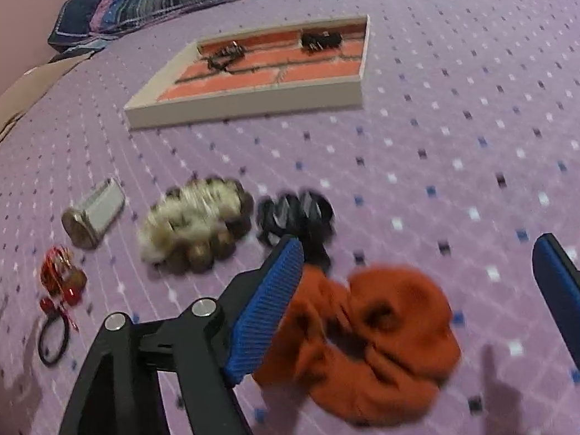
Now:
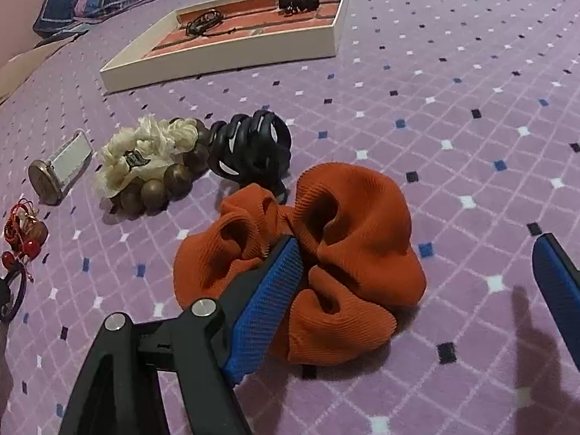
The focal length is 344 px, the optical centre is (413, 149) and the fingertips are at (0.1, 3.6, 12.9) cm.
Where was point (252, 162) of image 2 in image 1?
[297, 234]
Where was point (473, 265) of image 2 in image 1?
[498, 331]
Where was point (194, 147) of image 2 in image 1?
[238, 216]
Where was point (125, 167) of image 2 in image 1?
[170, 232]
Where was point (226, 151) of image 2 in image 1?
[275, 229]
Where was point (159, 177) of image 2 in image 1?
[204, 242]
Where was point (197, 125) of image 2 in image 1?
[237, 190]
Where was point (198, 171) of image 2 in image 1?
[241, 234]
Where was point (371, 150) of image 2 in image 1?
[405, 220]
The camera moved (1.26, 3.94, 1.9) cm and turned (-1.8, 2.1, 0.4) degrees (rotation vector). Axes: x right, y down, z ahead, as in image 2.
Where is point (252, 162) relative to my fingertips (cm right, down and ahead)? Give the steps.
Match in image 1: (297, 234)
Lens distortion: too large to triangulate
Depth ≈ 16.3 cm
Right of the camera ≈ -8.2 cm
Down from the camera ≈ 0.7 cm
From the fingertips = (right, down, depth) - fingertips = (-8.2, 0.7, 16.3) - (0.1, 3.6, 12.9) = (-8.3, -2.9, 3.4) cm
Between the fingers? no
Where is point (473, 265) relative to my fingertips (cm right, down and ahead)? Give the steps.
Match in image 1: (498, 331)
Lens distortion: too large to triangulate
Depth ≈ 14.2 cm
Right of the camera ≈ 2.6 cm
Down from the camera ≈ 5.0 cm
From the fingertips = (right, down, depth) - fingertips = (2.6, 5.0, 14.2) - (0.1, 3.6, 12.9) = (2.5, 1.4, 1.3) cm
Between the fingers? maybe
